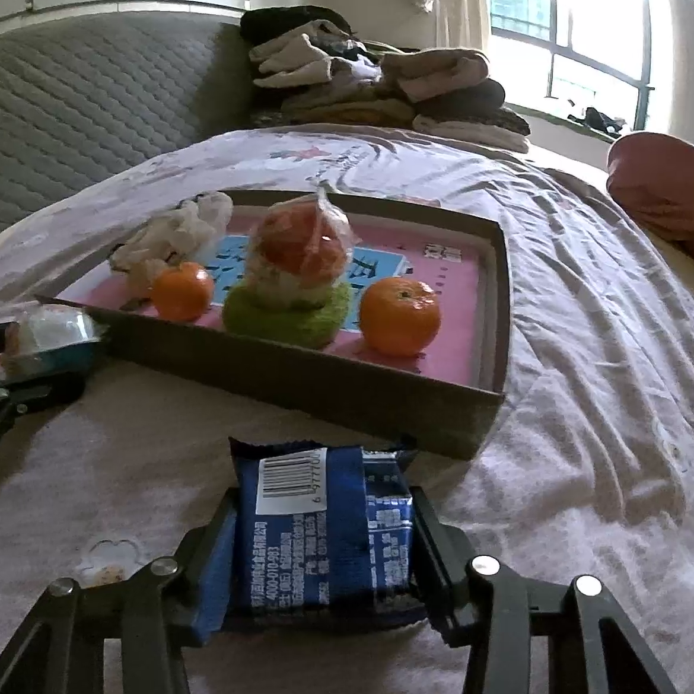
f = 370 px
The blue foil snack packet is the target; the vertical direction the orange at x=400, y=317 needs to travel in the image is down.
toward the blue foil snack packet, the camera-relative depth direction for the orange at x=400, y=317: closer
